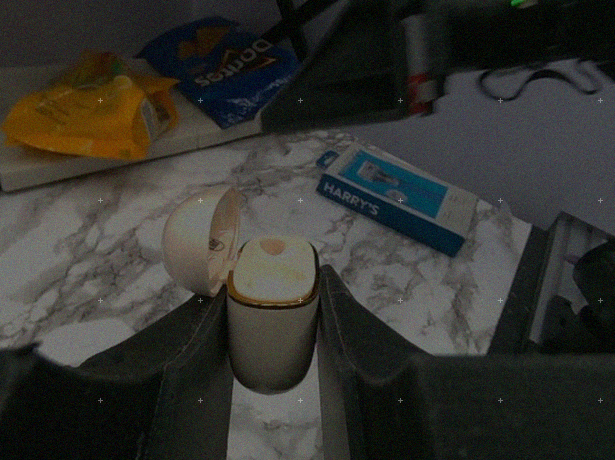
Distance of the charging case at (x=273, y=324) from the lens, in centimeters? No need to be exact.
About 10 cm.
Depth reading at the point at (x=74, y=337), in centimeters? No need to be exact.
About 33 cm.
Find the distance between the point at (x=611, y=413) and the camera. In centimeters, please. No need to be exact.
About 3 cm.
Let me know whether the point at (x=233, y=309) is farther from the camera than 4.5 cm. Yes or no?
Yes.
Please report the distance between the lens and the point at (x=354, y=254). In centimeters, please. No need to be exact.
About 51 cm.
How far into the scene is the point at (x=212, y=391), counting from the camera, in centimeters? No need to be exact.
About 10 cm.
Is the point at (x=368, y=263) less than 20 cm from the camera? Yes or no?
No.
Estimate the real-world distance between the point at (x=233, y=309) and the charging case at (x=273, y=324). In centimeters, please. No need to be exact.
About 1 cm.
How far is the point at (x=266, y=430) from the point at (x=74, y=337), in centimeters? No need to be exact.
About 16 cm.
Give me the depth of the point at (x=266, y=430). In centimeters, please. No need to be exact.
About 34 cm.
